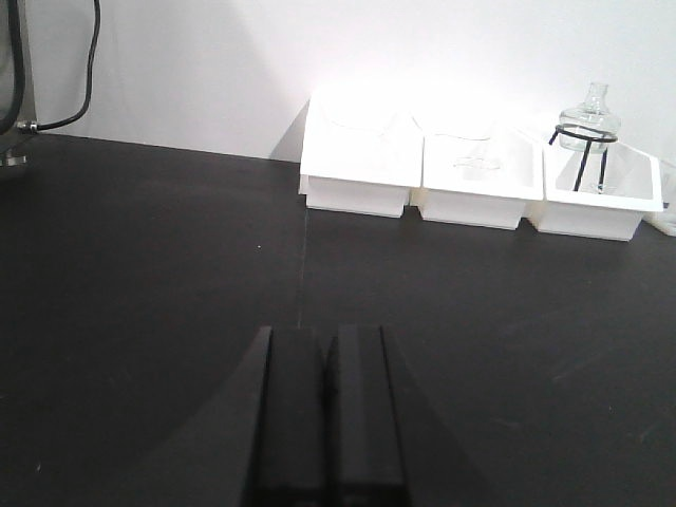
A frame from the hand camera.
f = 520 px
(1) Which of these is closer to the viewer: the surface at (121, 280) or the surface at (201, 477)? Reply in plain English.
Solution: The nearer one is the surface at (201, 477).
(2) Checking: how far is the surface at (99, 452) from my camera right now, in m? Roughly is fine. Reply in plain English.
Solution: I'd say 0.30 m.
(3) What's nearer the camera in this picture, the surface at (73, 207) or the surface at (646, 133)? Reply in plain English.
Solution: The surface at (73, 207) sits closer.
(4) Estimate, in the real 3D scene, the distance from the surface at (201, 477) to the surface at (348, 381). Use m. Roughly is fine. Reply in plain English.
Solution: I get 0.03 m.
